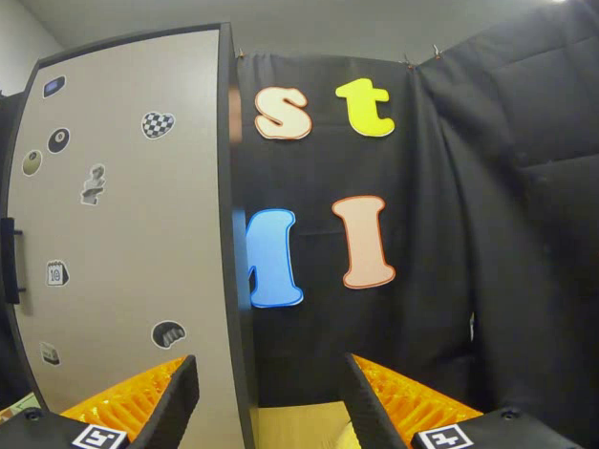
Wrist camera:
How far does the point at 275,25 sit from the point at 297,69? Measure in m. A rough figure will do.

Looks like 0.50 m.

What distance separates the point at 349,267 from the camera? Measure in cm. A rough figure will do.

That's 80 cm.

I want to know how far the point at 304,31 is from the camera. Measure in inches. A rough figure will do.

About 41 in.

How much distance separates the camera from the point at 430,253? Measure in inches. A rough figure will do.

31 in from the camera.

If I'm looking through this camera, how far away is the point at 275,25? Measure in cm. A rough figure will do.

About 104 cm from the camera.

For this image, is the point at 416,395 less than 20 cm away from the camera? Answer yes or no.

Yes.

